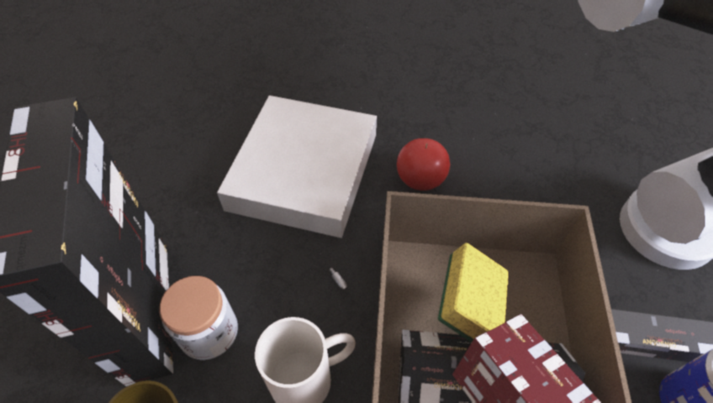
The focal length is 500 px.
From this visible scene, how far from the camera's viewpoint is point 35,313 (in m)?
0.442

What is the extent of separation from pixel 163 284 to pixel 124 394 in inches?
6.87

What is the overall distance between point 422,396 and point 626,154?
0.575 meters

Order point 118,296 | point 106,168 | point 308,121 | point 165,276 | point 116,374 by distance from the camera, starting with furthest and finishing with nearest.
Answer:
point 308,121, point 165,276, point 116,374, point 106,168, point 118,296

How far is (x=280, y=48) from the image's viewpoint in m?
1.019

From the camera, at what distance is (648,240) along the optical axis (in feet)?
2.343

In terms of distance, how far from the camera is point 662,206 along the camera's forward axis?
0.682 meters

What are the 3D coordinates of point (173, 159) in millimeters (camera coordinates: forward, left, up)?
(844, 310, 71)

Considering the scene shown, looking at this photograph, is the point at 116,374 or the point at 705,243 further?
the point at 705,243

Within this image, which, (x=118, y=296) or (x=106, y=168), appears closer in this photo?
(x=118, y=296)

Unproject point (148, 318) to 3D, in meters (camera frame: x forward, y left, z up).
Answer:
(0.582, 0.244, -0.137)

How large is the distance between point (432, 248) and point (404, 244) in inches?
1.68

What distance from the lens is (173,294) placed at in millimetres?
596

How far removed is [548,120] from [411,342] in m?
0.528

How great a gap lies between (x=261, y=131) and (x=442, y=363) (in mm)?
472

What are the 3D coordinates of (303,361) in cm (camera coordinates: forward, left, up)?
(64.1, 6.9, -20.7)

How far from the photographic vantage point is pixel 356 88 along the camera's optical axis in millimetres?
949

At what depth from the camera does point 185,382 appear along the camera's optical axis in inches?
24.79

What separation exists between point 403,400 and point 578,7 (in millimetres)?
963

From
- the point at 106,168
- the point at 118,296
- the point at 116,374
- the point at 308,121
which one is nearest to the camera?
the point at 118,296

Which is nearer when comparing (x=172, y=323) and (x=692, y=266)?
(x=172, y=323)

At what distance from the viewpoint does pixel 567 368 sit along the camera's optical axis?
0.479m

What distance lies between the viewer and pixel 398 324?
0.672 meters
